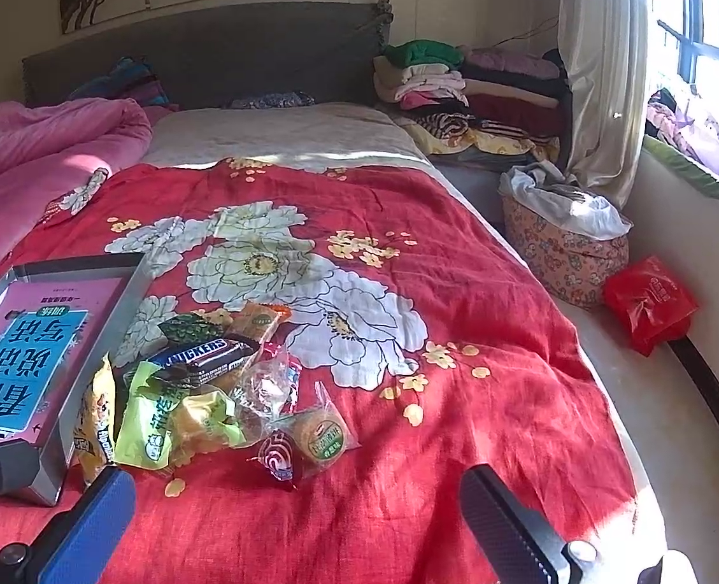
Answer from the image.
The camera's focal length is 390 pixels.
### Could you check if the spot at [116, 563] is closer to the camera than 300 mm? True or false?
true

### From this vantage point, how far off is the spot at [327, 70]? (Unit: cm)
approx. 186.2 cm

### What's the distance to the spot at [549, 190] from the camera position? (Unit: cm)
approx. 135.4 cm

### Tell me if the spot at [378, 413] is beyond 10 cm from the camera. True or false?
true

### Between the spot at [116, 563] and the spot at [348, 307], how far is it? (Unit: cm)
approx. 29.0 cm

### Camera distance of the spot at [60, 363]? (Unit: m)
approx. 0.291 m

